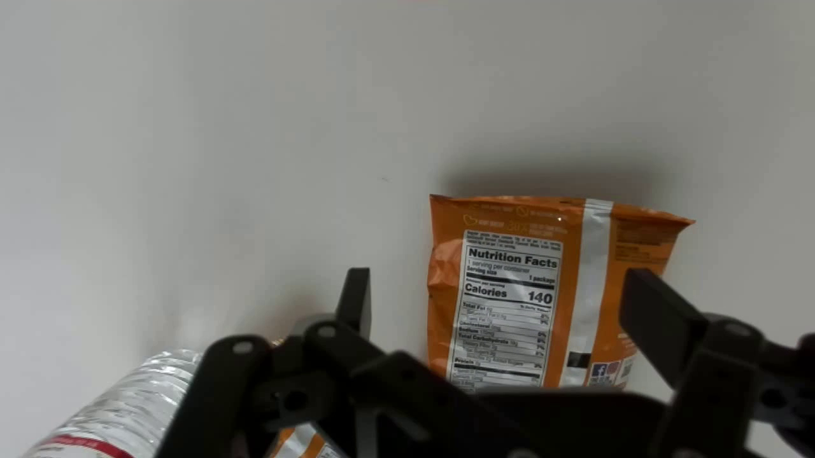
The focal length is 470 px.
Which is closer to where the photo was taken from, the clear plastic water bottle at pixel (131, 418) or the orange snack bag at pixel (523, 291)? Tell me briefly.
The clear plastic water bottle is nearer.

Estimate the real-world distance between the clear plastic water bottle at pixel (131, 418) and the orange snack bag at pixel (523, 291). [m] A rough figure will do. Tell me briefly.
Best guess: 0.20 meters.

